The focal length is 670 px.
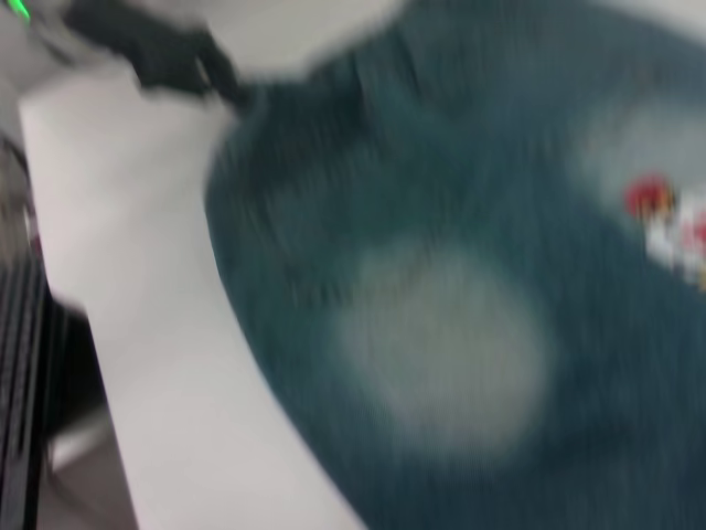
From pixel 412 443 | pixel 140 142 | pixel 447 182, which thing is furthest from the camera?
pixel 140 142

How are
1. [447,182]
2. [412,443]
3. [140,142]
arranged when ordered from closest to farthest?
[412,443] → [447,182] → [140,142]

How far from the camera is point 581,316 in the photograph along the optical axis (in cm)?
31.2

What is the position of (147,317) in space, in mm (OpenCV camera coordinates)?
(-135, 32, 426)

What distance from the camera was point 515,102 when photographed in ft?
1.401

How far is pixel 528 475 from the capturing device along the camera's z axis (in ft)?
0.900

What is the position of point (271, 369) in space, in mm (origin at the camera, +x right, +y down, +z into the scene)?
(-48, 55, 359)

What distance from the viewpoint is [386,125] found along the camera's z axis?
0.456 m

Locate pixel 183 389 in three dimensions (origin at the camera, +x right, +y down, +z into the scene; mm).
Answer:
(-98, 68, 374)

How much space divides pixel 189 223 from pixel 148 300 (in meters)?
0.070

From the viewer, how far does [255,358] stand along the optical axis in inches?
14.51

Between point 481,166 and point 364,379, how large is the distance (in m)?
0.152

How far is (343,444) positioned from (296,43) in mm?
393

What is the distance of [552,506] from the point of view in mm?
264

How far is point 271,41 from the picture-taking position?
2.003 ft

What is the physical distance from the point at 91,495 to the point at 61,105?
40.0 cm

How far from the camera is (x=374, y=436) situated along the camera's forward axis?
0.310 m

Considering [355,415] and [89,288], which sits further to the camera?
[89,288]

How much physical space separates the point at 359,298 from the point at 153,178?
0.249m

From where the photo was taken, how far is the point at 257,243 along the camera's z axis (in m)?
0.429

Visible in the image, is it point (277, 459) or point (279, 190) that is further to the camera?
point (279, 190)

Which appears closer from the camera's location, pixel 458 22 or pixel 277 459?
pixel 277 459

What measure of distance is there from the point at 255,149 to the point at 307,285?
0.150m
